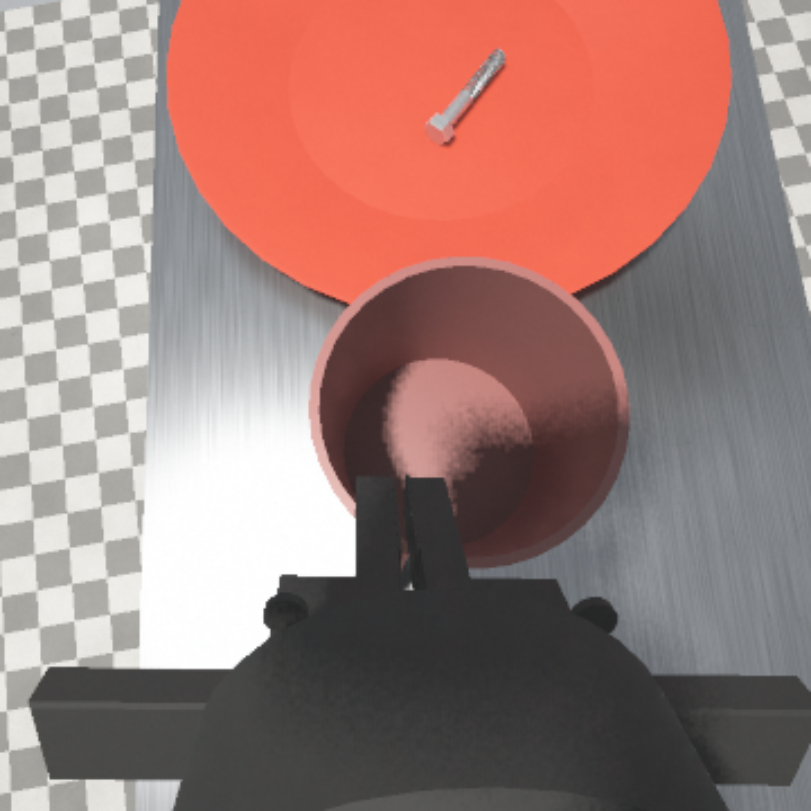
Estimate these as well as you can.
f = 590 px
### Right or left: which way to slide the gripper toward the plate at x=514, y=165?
right

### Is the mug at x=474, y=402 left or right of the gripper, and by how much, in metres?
0.043 to the right

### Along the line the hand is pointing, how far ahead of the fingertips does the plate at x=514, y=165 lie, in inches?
7.9

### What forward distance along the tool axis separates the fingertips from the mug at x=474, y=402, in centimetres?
13.4

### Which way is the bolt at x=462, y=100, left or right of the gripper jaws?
right

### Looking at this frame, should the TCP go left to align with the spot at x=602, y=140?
no

